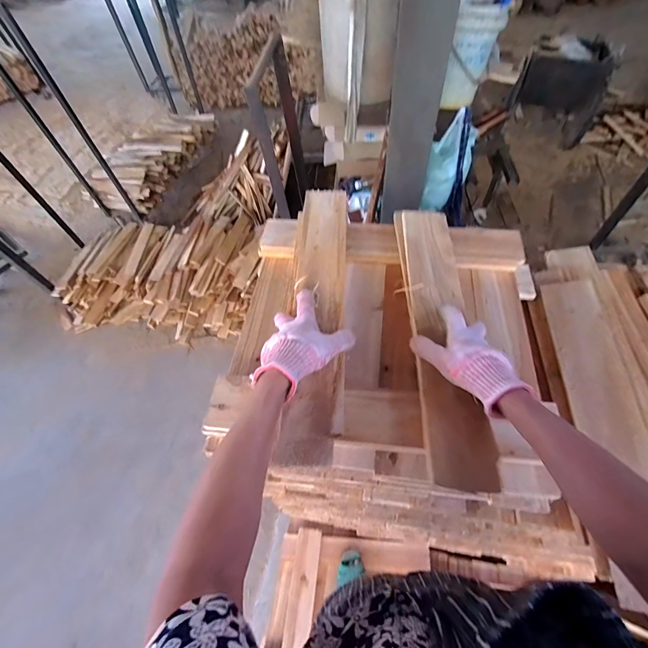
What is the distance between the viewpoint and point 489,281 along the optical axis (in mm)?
646

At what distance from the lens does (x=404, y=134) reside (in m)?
0.920

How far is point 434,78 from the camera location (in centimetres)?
81.1

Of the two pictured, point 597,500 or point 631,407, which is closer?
point 597,500

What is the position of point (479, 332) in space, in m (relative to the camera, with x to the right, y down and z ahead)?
(0.225, 0.012, 0.494)

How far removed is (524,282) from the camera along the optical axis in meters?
0.678

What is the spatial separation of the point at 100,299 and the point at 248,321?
1931 millimetres

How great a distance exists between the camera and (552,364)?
23.67 inches

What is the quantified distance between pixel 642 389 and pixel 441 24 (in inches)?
31.80

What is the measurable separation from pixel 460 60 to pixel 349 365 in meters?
0.969

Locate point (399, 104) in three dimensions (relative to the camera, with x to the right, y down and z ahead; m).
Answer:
(0.192, -0.554, 0.865)

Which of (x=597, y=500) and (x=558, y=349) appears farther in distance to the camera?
(x=558, y=349)

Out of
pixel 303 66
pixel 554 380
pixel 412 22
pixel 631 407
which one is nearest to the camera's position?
pixel 631 407

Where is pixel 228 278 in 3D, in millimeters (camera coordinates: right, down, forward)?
(-564, -269, 2018)

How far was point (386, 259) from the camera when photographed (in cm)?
65.9

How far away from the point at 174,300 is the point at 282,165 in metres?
1.224

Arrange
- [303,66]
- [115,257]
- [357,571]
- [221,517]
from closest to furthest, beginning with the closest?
[221,517], [357,571], [303,66], [115,257]

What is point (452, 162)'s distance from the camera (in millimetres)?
1162

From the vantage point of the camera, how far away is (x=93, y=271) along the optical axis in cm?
205.9

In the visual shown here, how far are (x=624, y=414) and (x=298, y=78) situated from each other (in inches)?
64.93

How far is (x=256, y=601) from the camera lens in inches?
60.60

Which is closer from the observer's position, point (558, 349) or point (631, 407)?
point (631, 407)

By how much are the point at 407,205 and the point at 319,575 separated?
4.005 ft
